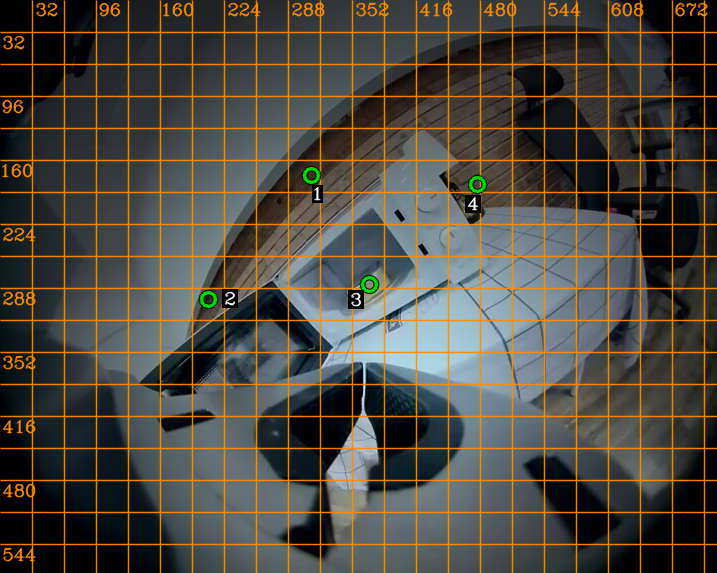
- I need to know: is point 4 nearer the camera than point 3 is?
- No.
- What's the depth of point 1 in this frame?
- Estimated at 714mm.
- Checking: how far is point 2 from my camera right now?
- 1213mm or so.
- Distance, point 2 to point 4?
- 2051mm or so.
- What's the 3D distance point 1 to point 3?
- ~647mm
